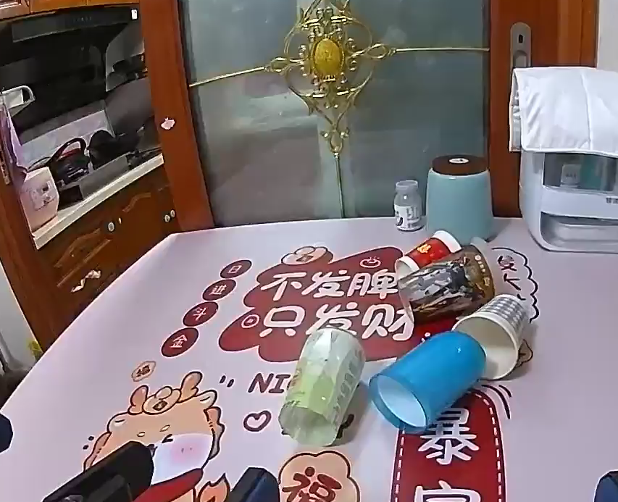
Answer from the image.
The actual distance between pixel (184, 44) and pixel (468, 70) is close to 58.7 cm.
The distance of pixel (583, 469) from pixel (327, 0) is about 86.0 cm.
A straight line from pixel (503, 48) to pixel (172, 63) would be 65.4 cm long.
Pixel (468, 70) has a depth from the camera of 76.1 cm.
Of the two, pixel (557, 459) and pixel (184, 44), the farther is pixel (184, 44).
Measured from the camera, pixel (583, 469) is 29.0 cm away.
